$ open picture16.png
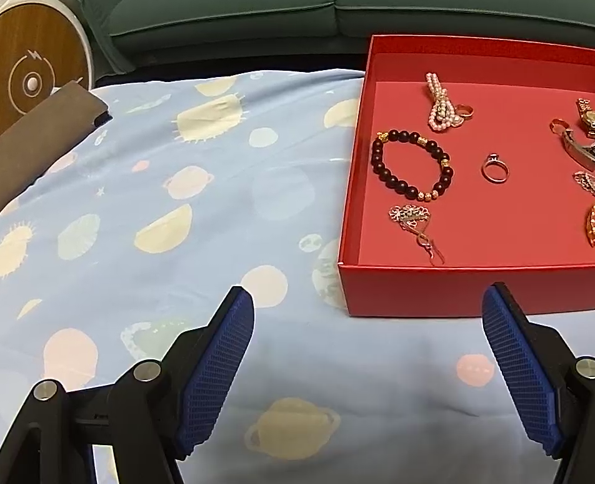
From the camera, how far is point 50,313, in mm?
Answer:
241 millimetres
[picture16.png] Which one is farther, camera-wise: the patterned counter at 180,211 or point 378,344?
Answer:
the patterned counter at 180,211
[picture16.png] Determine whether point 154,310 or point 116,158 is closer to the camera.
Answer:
point 154,310
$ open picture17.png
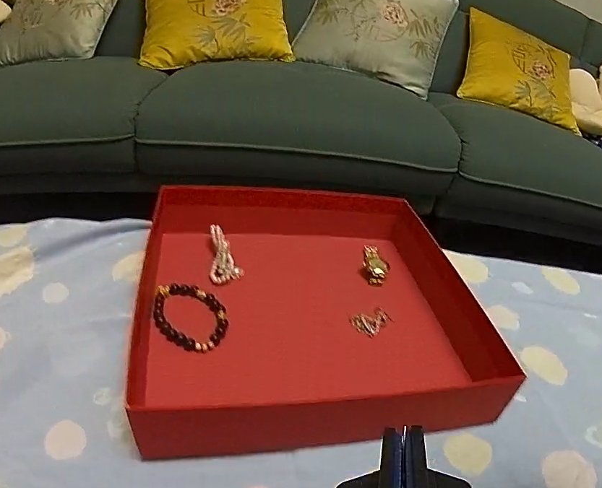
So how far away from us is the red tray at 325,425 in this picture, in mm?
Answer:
232 millimetres
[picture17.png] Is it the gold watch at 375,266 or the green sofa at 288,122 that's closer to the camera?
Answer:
the gold watch
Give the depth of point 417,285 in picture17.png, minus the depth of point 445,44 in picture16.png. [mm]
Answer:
115 millimetres
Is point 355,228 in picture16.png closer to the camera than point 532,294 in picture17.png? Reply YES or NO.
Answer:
YES
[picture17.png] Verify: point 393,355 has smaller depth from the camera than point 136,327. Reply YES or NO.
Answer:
NO
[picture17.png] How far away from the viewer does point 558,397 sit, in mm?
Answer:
299 millimetres
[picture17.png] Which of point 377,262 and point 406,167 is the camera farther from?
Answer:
point 406,167
